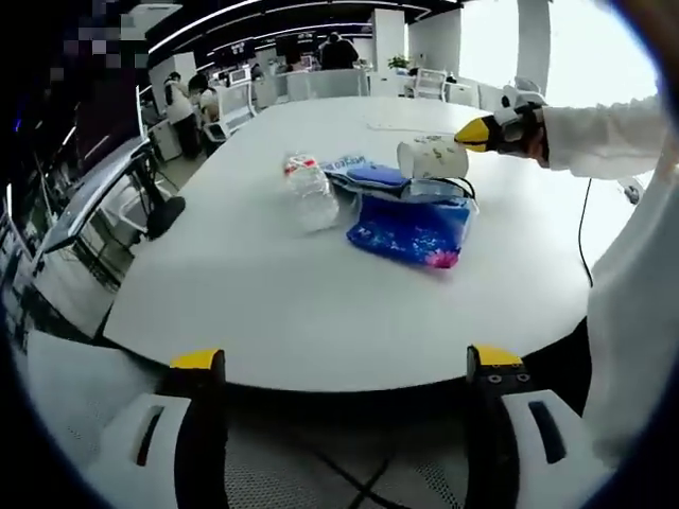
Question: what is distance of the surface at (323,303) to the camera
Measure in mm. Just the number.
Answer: 211

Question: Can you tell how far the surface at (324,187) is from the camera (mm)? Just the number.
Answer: 258

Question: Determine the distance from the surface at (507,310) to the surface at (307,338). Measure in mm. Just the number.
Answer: 207

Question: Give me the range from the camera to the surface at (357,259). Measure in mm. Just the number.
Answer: 245

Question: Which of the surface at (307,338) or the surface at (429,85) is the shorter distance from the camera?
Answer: surface at (307,338)

